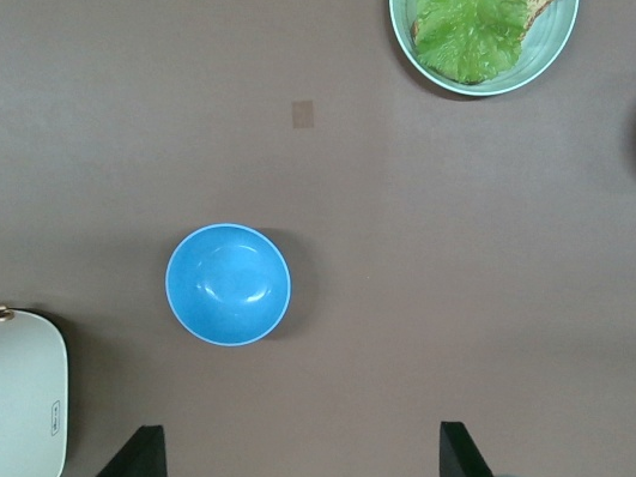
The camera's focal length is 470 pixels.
Between the spot at (x=327, y=346) and the spot at (x=459, y=31), the object deeper in the scene is the spot at (x=327, y=346).
Measured point to point, the spot at (x=419, y=174) and the spot at (x=259, y=259) are 20.9 cm apart.
The z-distance from the camera to the spot at (x=167, y=217) is 55.1 cm.
The range from the camera to the spot at (x=419, y=174) is 53.2 cm.
